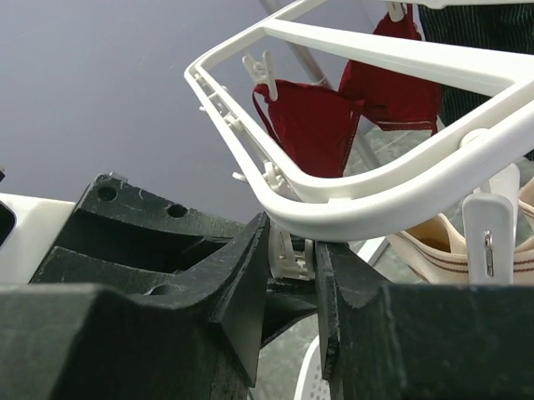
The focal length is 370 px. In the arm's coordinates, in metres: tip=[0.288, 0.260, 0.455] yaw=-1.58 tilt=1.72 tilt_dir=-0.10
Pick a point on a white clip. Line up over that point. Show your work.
White clip: at (489, 211)
Going straight down, the gripper lands at: (292, 222)
Gap right in the picture ≈ 0.069 m
Gap up in the picture ≈ -0.009 m (as if seen from straight overhead; perspective puts the point's pixel above the landing spot)
Picture right, in the arm's axes = (cos(yaw), sin(yaw)) = (cos(-1.58), sin(-1.58)) = (-0.009, -1.000)
Picture up, in the arm's axes = (-sin(yaw), cos(yaw)) = (1.000, -0.009)
Move = gap right * picture right + gap up * picture up = 0.069 * (-0.009, -1.000) + (-0.009) * (1.000, -0.009) = (-0.010, -0.069) m
Target = tip + move = (0.288, 0.260) + (-0.010, -0.069) = (0.278, 0.191) m
Length of the move = sqrt((-0.010)^2 + (-0.069)^2) = 0.070 m
Lined up before the move (within 0.02 m)? 0.070 >= 0.02, so no
